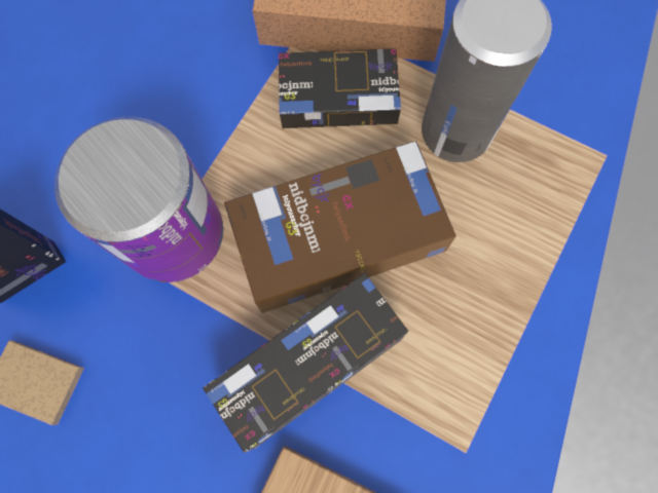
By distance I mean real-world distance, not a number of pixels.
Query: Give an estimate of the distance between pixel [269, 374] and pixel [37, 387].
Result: 16.4 centimetres
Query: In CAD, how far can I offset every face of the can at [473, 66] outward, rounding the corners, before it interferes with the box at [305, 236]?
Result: 1.7 centimetres
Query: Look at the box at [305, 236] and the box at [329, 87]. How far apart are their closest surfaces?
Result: 3.3 centimetres
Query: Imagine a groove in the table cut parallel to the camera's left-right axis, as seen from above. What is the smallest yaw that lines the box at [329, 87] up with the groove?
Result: 2 deg
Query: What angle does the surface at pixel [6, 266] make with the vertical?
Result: 0 deg
